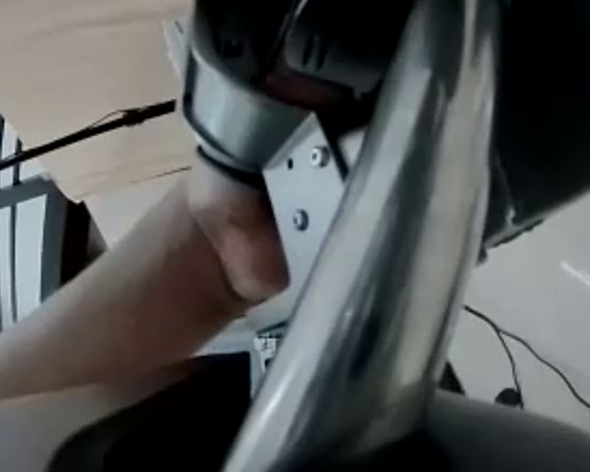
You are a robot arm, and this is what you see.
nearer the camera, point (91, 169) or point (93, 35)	Point (93, 35)
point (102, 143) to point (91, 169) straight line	23 cm
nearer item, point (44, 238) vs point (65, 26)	Point (65, 26)
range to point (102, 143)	173 cm
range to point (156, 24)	129 cm
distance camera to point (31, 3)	97 cm
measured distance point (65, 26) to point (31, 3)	20 cm
